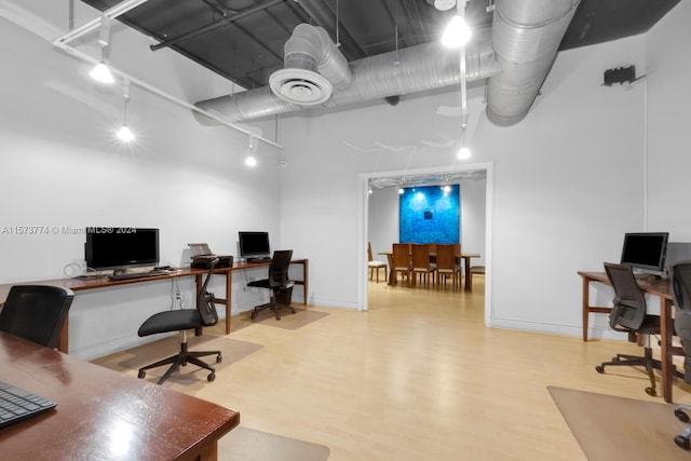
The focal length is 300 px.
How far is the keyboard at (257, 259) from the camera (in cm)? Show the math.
Opposite edges: (247, 260), (271, 258)
Physical size: about 38.2 cm
Apparent size = sqrt((271 - 247)^2 + (260 - 258)^2) = 24 px
Distance from the camera = focal length * physical size / apparent size = 300 * 38.2 / 24 = 477.5 cm
